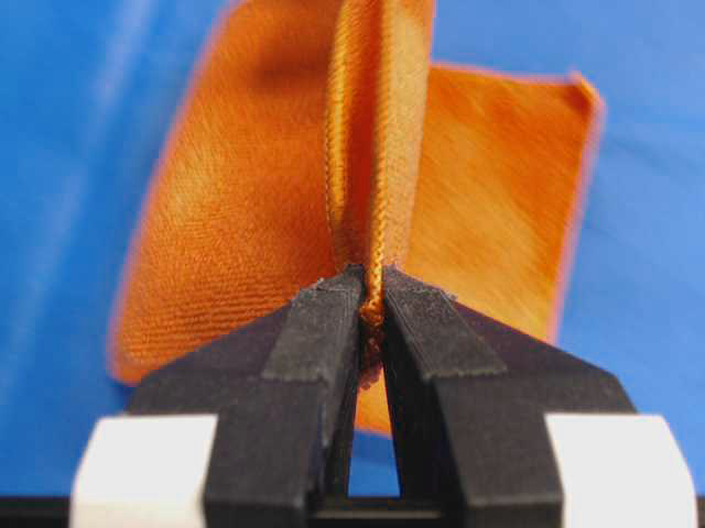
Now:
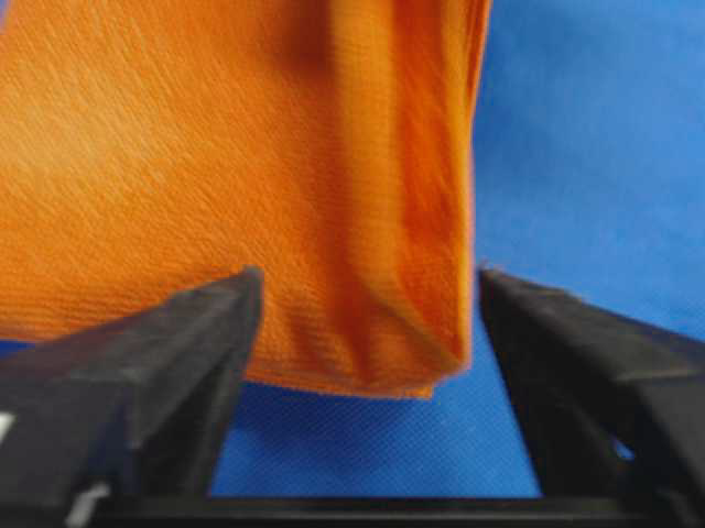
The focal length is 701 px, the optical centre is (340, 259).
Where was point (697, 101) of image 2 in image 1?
out of view
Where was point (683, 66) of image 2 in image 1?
out of view
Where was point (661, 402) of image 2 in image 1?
on the gripper
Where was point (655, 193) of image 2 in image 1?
out of view
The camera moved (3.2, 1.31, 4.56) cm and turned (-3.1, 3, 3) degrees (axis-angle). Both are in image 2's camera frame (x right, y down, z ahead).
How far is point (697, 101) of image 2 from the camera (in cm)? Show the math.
In image 1: out of view, so can't triangulate
Depth by eye ≈ 22.9 cm
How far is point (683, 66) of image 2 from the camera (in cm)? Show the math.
In image 1: out of view, so can't triangulate
Depth by eye ≈ 23.3 cm
